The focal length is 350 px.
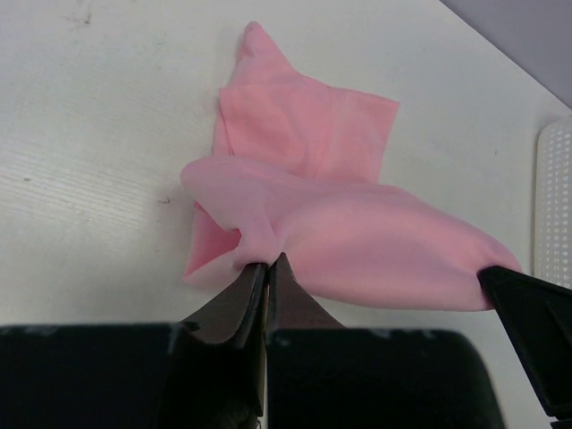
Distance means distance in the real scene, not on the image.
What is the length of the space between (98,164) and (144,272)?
99mm

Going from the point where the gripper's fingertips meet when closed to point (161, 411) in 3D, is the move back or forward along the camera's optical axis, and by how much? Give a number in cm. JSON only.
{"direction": "back", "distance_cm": 11.9}

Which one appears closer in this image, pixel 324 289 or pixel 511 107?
pixel 324 289

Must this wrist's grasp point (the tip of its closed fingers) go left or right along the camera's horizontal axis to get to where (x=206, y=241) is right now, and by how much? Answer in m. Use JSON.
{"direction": "left", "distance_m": 0.059}

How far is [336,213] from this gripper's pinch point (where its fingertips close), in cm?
5.3

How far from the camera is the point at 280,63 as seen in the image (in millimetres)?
367

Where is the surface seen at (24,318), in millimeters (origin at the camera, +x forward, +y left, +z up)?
(265, 198, -76)

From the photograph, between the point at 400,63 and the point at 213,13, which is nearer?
the point at 213,13

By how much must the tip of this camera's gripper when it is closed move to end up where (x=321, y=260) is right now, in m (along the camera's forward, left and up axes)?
(0.028, -0.024, -0.004)

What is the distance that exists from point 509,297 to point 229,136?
0.27 m

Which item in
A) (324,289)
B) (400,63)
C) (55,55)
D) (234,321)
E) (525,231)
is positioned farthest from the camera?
(525,231)

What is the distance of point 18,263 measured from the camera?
0.870 ft

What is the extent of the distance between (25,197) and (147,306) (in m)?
0.13

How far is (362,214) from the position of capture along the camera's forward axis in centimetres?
19.5

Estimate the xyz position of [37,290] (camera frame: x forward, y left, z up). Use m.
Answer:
(0.269, 0.191, -0.056)

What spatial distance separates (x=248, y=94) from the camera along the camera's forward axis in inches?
13.56

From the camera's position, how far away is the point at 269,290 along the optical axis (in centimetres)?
10.4

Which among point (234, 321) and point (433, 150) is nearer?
point (234, 321)

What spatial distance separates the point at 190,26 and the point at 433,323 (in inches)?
17.56

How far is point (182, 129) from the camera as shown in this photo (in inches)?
12.89

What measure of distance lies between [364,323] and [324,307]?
0.06 m

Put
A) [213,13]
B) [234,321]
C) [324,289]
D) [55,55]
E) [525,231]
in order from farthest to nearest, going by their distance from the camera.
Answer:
[525,231], [213,13], [55,55], [324,289], [234,321]

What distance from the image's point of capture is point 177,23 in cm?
33.1

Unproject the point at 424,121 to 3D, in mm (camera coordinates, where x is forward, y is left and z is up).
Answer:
(473, -191, 131)

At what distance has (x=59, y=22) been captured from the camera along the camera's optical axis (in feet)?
0.94

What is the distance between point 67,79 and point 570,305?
1.239ft

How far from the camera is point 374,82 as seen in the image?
436mm
